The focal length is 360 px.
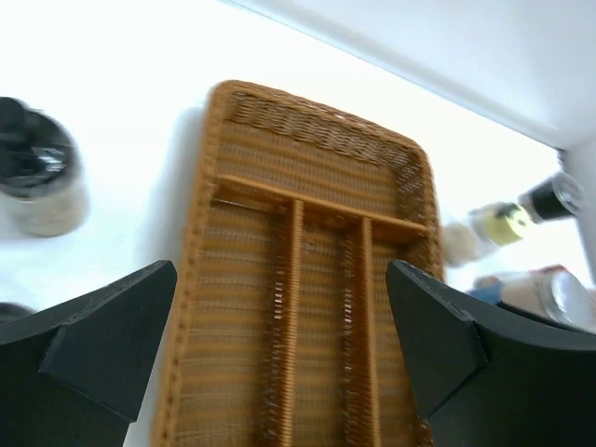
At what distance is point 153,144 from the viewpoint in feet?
1.282

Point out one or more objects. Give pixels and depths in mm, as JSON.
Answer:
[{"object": "dark-capped jar", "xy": [36, 178], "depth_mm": 237}, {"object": "tray", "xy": [317, 178], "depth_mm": 455}]

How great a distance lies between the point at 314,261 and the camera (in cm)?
41.4

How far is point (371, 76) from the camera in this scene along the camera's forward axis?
584mm

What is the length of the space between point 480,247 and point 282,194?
0.922 ft

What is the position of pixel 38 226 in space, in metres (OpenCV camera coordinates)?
(-0.211, -0.002, 0.300)

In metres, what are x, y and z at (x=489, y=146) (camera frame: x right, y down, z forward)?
(0.362, -0.150, 0.658)

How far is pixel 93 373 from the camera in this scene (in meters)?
0.090

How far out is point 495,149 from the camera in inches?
26.11

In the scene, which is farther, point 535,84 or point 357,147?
point 535,84

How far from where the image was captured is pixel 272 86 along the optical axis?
1.609 ft

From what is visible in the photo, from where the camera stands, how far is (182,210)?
1.245 ft

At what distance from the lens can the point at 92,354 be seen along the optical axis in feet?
0.295

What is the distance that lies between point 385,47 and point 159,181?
1.450 feet

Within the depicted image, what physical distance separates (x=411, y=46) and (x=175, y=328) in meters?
0.566

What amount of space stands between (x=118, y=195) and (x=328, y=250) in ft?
0.762

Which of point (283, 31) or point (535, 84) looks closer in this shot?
point (283, 31)

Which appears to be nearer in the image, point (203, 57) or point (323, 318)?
point (323, 318)
